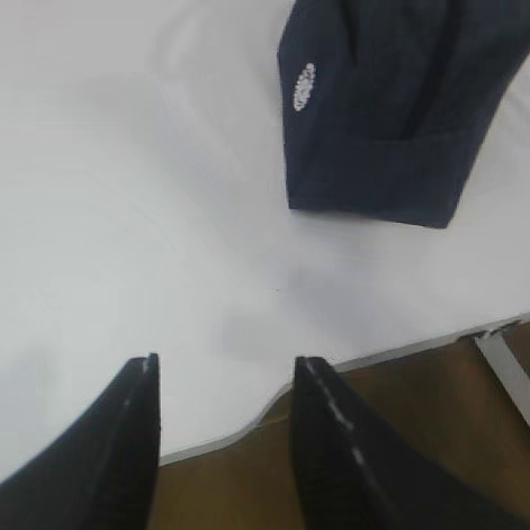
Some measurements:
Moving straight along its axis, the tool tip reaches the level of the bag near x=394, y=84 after 25 centimetres.
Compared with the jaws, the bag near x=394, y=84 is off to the right.
